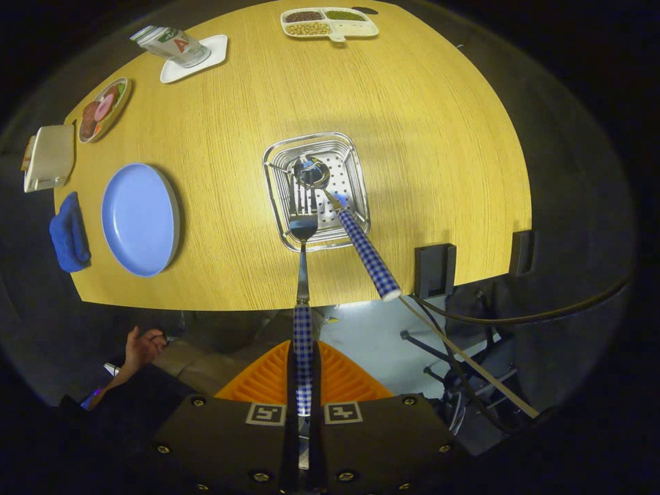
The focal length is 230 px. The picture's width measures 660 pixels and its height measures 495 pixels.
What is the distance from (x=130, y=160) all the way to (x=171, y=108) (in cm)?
12.9

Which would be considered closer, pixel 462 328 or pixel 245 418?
pixel 245 418

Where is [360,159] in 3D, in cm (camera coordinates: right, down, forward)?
(3.9, -12.2, 25.4)

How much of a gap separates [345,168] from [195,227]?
0.226 m

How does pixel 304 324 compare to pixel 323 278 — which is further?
pixel 323 278

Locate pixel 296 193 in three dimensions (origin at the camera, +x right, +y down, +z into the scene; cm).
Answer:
(-3.9, -7.5, 26.4)

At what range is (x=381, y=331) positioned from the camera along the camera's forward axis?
113.9cm

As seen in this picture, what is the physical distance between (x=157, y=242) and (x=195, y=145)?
0.606 ft

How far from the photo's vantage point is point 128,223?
275mm

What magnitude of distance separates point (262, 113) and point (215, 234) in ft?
0.660

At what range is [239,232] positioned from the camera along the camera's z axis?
0.925 feet

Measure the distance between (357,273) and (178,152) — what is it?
33.1 cm

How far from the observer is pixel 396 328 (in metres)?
1.126

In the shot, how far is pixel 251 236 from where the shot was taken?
283mm

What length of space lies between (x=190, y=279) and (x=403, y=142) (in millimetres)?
382

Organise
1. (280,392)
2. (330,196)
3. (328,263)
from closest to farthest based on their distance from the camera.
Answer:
(280,392), (330,196), (328,263)

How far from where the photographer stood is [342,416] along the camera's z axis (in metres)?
0.057

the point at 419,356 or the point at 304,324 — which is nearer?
the point at 304,324

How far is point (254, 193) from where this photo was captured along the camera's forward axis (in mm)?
268

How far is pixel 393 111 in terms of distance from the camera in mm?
231

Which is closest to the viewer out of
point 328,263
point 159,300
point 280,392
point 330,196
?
point 280,392

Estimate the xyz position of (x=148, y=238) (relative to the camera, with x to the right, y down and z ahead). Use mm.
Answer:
(-296, -20, 284)

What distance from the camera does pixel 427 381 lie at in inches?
46.75
